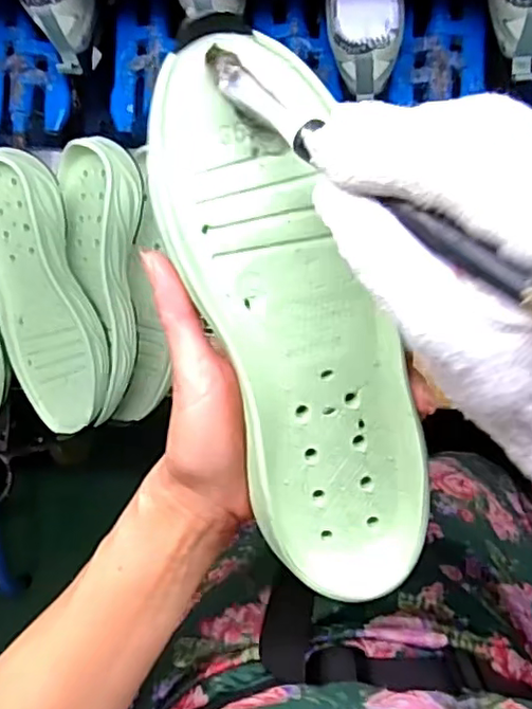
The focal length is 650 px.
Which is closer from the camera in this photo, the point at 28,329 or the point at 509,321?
the point at 509,321

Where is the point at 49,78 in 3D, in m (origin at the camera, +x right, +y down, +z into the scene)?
(-0.224, -0.285, 0.670)

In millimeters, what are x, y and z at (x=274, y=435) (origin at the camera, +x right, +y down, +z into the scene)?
(4, 36, 288)

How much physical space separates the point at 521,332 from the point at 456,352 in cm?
2.1

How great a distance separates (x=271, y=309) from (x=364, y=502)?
9.9cm

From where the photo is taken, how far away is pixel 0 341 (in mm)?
558

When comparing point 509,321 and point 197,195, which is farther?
point 197,195

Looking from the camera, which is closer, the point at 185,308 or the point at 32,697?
the point at 185,308

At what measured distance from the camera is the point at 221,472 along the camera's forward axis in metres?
0.295

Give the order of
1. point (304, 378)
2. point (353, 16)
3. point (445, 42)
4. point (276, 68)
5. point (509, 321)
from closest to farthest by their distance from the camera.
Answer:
1. point (509, 321)
2. point (276, 68)
3. point (304, 378)
4. point (353, 16)
5. point (445, 42)

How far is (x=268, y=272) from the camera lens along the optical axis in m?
0.283

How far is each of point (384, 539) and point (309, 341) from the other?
0.321 ft

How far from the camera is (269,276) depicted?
11.16 inches

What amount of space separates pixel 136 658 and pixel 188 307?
0.177 m

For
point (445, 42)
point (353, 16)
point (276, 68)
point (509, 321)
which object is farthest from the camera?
point (445, 42)

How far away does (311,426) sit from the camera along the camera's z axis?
0.292m

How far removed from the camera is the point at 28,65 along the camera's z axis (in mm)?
660

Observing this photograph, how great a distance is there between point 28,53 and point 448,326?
62.0 centimetres

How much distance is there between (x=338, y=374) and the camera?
0.292 meters

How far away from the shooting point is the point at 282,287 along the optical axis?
0.934ft

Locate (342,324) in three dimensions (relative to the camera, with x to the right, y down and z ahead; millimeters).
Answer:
(34, -13, 289)

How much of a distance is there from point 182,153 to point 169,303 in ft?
0.202

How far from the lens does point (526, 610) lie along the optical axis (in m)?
0.388
